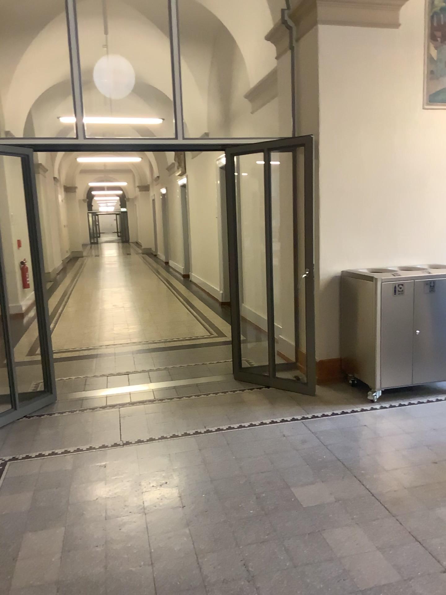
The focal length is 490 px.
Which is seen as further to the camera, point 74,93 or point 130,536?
point 74,93

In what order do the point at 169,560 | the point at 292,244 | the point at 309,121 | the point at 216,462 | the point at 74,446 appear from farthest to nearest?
the point at 292,244
the point at 309,121
the point at 74,446
the point at 216,462
the point at 169,560

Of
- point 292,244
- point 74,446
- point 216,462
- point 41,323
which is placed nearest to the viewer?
point 216,462

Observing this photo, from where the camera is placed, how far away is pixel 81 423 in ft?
12.2

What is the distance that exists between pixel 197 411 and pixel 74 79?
288cm

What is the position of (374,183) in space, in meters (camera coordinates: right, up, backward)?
(1.32, 0.93, -4.29)

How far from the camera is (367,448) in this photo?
3145 millimetres

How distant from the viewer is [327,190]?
421 cm

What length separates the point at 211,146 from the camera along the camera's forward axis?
427 cm

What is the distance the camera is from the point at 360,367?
4.11 m

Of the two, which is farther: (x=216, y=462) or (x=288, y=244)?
(x=288, y=244)

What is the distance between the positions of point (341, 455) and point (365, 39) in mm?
3291

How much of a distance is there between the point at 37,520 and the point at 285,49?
4.33 metres

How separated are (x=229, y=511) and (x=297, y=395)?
1700mm

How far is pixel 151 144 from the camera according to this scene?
13.7 feet

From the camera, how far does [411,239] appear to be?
14.6 feet

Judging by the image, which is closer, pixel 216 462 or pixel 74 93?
pixel 216 462

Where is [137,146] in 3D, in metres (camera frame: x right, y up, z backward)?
(-0.71, 1.21, -4.12)

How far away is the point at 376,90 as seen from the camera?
418 centimetres

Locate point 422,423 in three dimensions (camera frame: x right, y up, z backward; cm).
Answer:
(141, -93, -346)

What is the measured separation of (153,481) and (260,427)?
95cm

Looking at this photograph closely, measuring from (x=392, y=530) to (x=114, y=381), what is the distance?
9.68 feet

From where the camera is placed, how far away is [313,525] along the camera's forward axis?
2.40 m
